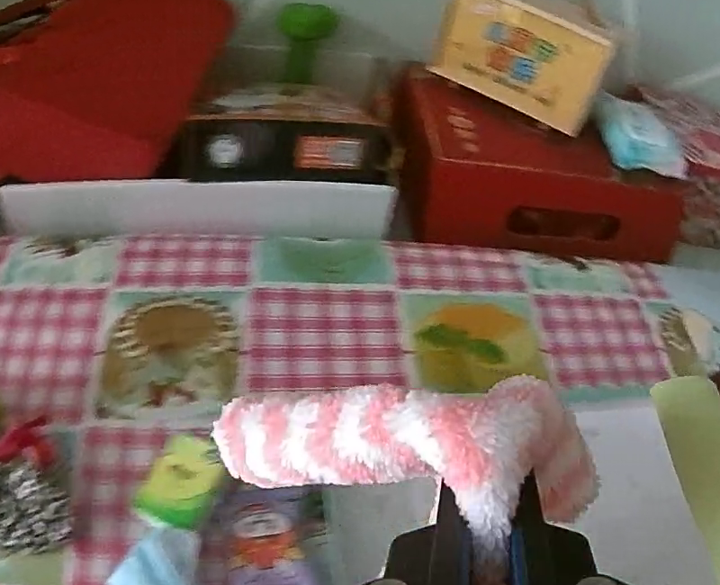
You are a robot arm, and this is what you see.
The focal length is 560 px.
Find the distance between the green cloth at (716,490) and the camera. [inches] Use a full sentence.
From the viewpoint of this photo, the green cloth at (716,490) is 7.3 inches away.
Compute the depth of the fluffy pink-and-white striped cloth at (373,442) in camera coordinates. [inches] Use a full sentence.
Along the camera's viewing axis, the fluffy pink-and-white striped cloth at (373,442) is 4.4 inches out.
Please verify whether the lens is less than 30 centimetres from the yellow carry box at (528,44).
No.
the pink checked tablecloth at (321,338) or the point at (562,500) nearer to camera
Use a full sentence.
Weighing the pink checked tablecloth at (321,338) against the point at (562,500) for camera distance, the nearer is the point at (562,500).
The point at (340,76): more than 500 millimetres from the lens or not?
Yes.
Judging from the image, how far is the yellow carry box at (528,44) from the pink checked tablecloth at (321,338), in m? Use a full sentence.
The Euclidean distance from the yellow carry box at (528,44) to the pink checked tablecloth at (321,338) measures 0.409 metres.
